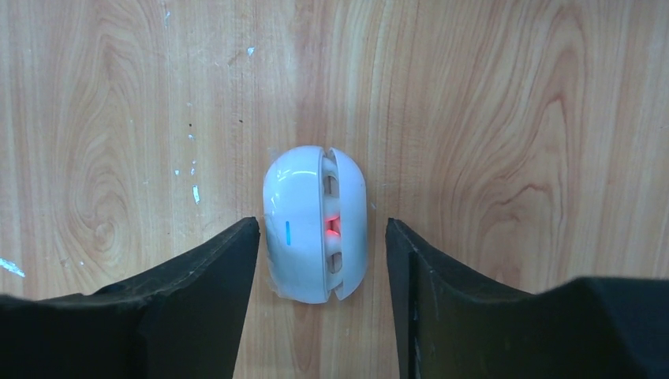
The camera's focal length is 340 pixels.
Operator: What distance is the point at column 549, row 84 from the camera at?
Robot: Close to 15.0 cm.
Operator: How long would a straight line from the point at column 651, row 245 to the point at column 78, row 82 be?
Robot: Close to 27.7 cm.
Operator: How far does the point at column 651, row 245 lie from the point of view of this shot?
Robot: 15.8 cm, roughly.
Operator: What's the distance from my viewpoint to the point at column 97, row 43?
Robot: Estimated at 15.1 cm.
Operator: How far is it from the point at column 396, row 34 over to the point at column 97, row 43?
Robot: roughly 13.4 cm
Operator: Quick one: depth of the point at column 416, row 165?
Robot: It's about 15.6 cm away.
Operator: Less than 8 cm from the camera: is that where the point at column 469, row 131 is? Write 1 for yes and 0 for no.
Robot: 0
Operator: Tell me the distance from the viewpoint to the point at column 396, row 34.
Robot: Maybe 14.8 cm.
